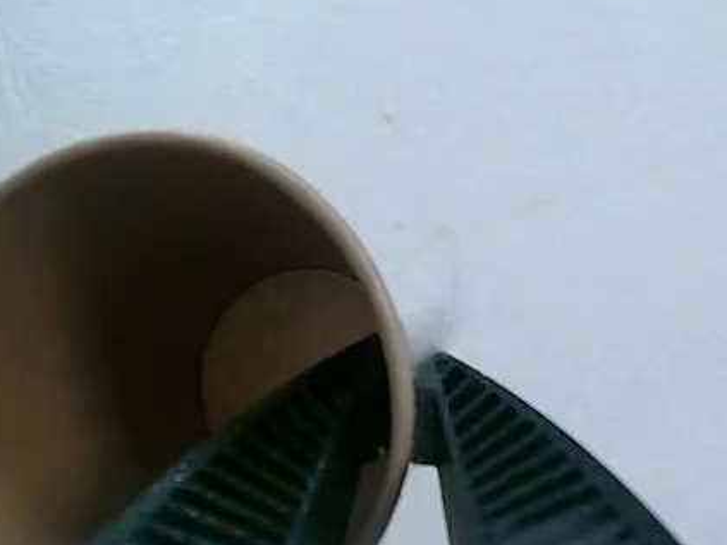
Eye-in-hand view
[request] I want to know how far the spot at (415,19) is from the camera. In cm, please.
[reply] 38.1 centimeters
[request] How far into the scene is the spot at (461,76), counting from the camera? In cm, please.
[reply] 36.2 centimeters
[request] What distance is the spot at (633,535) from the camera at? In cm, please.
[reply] 8.6 centimeters
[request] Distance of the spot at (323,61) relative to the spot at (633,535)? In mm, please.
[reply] 304 millimeters
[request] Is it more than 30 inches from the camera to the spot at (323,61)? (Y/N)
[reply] N
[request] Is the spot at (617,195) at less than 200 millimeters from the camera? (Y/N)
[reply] N
